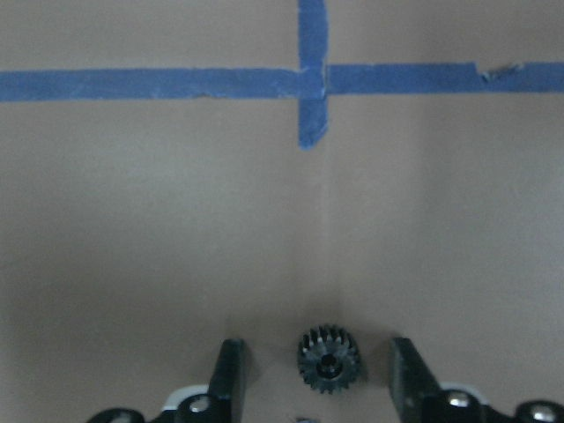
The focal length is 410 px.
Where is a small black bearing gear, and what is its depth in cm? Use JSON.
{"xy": [328, 352], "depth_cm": 14.3}
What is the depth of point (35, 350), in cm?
15.0
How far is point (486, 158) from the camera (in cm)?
14.2
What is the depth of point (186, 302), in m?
0.148
